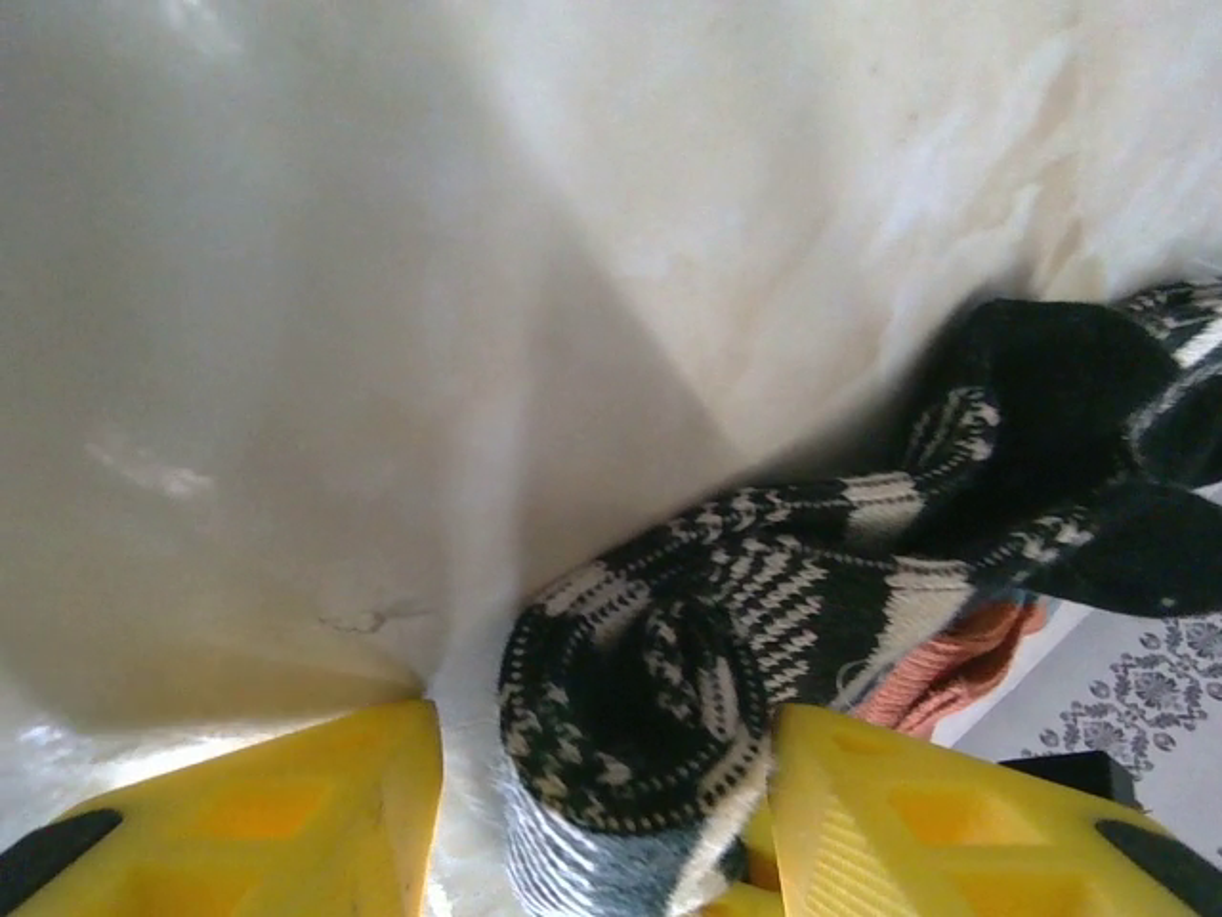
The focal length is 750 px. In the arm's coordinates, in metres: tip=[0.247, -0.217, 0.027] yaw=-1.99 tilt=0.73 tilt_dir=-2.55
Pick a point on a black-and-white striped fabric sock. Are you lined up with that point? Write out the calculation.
Black-and-white striped fabric sock: pixel (676, 682)
Going straight down, the gripper lands at: (605, 739)
Offset right in the picture ≈ 0.009 m
Offset up in the picture ≈ 0.010 m
Picture right, in the arm's axes = (cos(yaw), sin(yaw)) = (cos(-1.99), sin(-1.99)) = (-0.407, -0.913)
Picture up, in the arm's axes = (-sin(yaw), cos(yaw)) = (0.913, -0.407)
Move = offset right · picture right + offset up · picture up = 0.009 · (-0.407, -0.913) + 0.010 · (0.913, -0.407) = (0.005, -0.012) m
Target = tip + move = (0.247, -0.217) + (0.005, -0.012) = (0.252, -0.229) m
Distance to move = √(0.005² + (-0.012)²) = 0.013 m
Lined up (within 0.02 m)? 0.013 < 0.02, so yes
